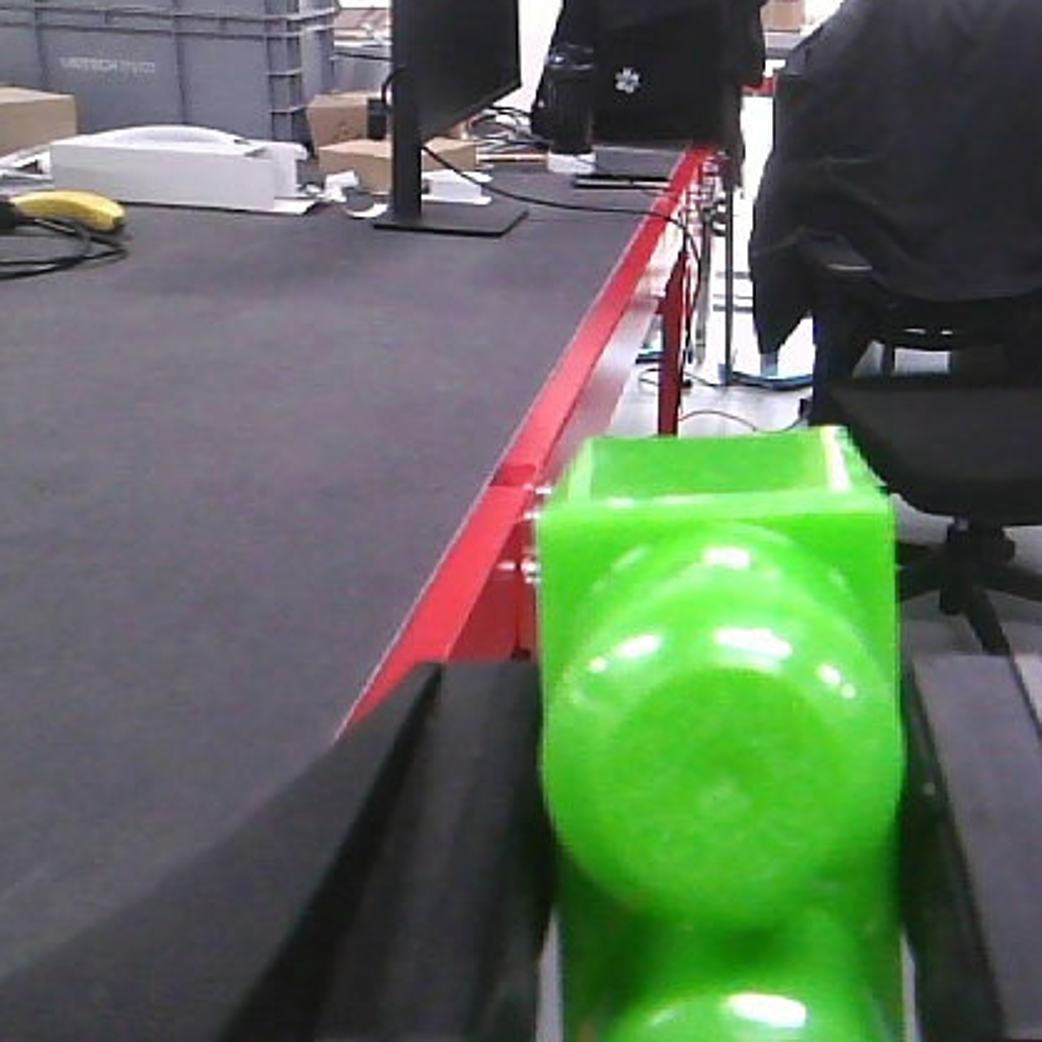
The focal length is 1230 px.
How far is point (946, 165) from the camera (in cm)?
213.8
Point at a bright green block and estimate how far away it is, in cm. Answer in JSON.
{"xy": [719, 611], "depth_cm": 9.1}
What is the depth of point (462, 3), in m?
1.591
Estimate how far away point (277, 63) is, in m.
2.091
